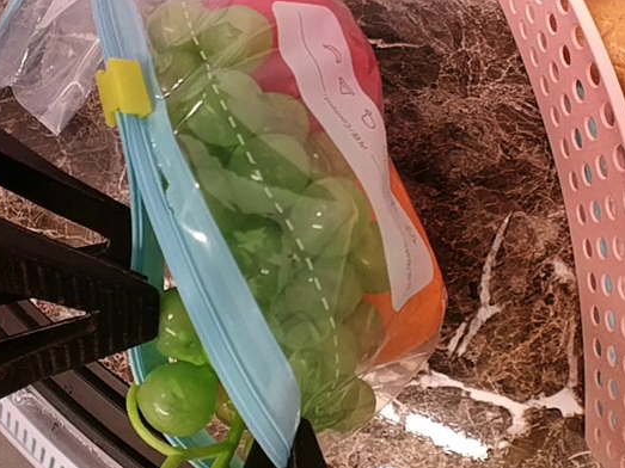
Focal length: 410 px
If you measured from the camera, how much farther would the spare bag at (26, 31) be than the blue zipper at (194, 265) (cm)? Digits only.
17.6
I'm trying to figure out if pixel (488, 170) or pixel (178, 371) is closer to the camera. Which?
pixel (178, 371)
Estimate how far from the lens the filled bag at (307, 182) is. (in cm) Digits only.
8.6
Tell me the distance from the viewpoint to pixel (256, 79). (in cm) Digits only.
8.9
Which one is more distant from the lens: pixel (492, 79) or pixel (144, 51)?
pixel (492, 79)
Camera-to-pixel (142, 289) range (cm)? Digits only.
8.7
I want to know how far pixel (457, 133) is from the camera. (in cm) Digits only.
18.7
